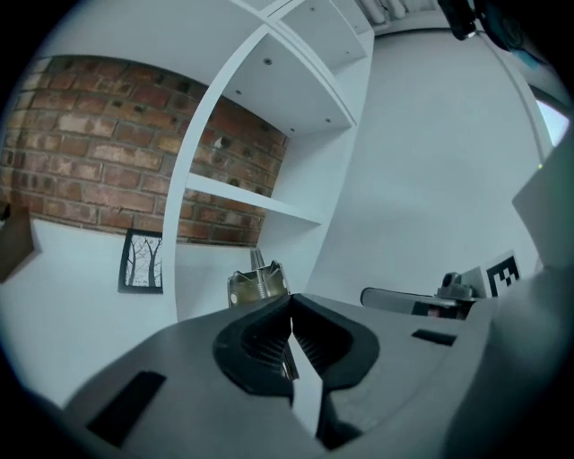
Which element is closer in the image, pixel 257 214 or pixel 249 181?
pixel 249 181

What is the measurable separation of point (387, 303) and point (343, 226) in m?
0.52

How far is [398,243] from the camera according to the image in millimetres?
428

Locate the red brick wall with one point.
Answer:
(91, 134)

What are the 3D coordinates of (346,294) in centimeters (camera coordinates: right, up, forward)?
(26.2, -29.5, 54.5)

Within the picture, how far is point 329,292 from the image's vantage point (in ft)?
1.98

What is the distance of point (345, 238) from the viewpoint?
58.9 cm

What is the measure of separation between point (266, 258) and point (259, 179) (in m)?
0.29

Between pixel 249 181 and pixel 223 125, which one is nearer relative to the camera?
pixel 223 125

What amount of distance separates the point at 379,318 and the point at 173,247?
19.1 centimetres

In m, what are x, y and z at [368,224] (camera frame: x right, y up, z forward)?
(0.338, 0.018, 0.523)

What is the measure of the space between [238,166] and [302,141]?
227 mm

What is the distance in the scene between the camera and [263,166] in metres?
0.48

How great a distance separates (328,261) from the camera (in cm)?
63.4

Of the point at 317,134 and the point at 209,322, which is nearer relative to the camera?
the point at 209,322

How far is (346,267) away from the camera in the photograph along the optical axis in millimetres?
567

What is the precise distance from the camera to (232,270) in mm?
435

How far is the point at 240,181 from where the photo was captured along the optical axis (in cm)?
44.7
